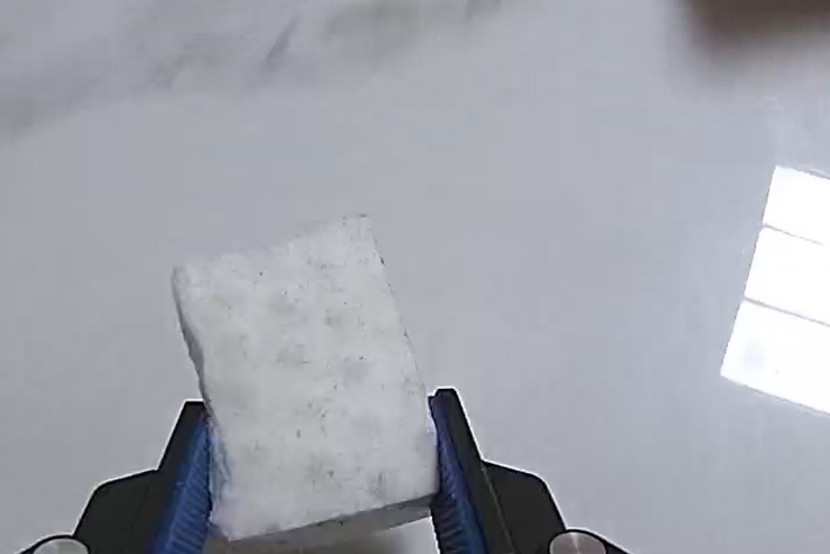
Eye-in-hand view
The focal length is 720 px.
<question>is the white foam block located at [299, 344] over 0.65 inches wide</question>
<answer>yes</answer>
